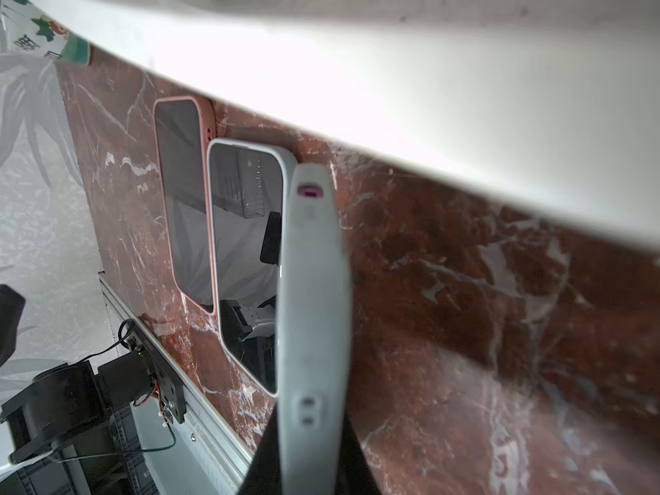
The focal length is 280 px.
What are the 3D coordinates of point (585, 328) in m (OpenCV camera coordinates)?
(0.069, 0.021, 0.083)

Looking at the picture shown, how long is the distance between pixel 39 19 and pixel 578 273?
0.443m

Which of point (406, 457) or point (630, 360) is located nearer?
point (630, 360)

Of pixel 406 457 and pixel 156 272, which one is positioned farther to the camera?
pixel 156 272

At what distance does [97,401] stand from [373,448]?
37.9 cm

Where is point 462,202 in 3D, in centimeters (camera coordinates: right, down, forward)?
(4.2, -1.3, 9.4)

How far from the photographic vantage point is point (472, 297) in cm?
9.9

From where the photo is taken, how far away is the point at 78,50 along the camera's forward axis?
28.3 cm

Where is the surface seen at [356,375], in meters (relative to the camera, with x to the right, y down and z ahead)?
(0.013, 0.060, 0.141)

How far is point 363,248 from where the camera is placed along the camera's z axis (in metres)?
0.122

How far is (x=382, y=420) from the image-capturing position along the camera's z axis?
137mm

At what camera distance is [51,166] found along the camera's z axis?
0.488 metres

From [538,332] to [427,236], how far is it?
0.136 feet

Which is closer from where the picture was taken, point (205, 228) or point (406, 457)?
point (406, 457)

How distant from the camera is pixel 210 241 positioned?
0.192 meters

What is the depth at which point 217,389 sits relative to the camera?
275 millimetres

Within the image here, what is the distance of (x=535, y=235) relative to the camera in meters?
0.085

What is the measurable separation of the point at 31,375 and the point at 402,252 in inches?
31.92

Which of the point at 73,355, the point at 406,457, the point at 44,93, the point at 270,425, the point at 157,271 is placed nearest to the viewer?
the point at 270,425

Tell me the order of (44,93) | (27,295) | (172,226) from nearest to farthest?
1. (172,226)
2. (44,93)
3. (27,295)

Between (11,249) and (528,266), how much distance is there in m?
0.754

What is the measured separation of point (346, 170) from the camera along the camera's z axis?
0.387 ft

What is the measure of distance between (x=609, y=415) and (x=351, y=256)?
0.089 meters
